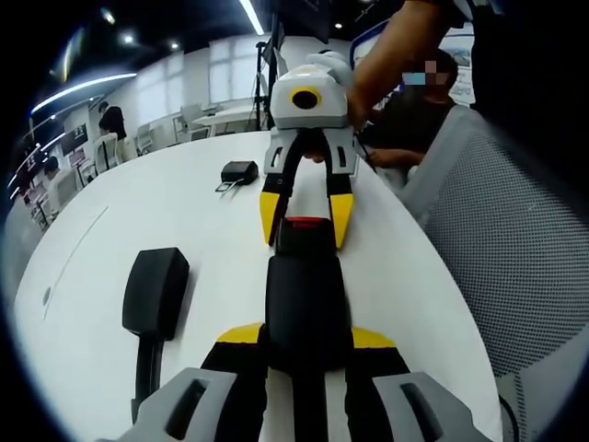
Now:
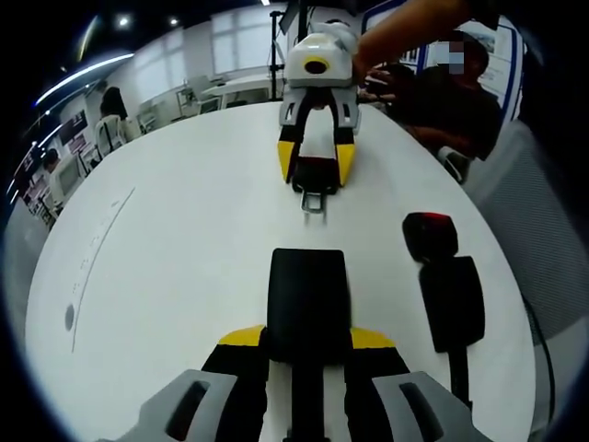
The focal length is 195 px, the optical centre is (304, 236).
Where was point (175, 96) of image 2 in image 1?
[171, 122]
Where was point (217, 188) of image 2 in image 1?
[154, 208]
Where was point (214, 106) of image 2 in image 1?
[204, 135]
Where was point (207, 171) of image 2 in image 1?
[155, 195]
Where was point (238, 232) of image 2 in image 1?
[151, 241]
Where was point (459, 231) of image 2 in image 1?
[370, 242]
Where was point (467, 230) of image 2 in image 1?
[384, 240]
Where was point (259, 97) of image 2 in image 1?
[247, 127]
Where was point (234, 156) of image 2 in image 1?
[178, 182]
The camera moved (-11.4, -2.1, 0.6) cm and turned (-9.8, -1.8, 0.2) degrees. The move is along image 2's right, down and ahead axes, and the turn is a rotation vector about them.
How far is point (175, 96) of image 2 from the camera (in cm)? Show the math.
In image 1: (171, 122)
Lens distortion: too large to triangulate
Depth ~ 269.4 cm
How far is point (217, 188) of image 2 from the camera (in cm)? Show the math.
In image 1: (154, 208)
Lens distortion: too large to triangulate
Depth ~ 22.5 cm
